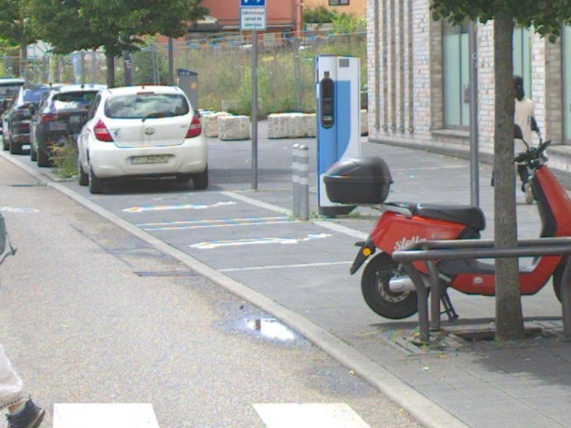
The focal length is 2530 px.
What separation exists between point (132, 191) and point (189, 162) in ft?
3.33

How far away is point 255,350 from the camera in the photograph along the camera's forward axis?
619 inches

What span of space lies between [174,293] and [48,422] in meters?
8.88

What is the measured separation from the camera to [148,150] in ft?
117

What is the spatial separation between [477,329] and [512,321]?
557mm

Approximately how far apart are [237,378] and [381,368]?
0.89 meters

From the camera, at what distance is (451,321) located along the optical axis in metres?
15.2

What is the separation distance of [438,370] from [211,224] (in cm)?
1441

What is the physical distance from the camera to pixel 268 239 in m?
25.5

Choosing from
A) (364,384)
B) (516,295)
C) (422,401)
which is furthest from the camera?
(516,295)

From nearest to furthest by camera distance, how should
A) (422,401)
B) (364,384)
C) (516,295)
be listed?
(422,401)
(364,384)
(516,295)

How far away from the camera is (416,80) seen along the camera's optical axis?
48.6 metres

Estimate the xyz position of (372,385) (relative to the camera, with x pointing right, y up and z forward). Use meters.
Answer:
(0.47, -0.93, 13.85)

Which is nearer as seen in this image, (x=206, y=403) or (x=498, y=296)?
(x=206, y=403)

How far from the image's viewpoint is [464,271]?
16.6m

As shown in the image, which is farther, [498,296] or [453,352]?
[498,296]

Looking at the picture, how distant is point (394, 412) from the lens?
42.0 ft

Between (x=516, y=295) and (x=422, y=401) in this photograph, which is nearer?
(x=422, y=401)

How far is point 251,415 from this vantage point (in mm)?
12590

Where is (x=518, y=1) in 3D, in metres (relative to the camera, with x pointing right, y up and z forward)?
(1.42, 1.29, 15.43)

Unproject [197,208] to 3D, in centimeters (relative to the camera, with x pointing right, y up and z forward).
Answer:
(-110, 6, 3168)

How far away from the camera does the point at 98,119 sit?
38.0 metres

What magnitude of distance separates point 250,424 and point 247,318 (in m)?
5.41
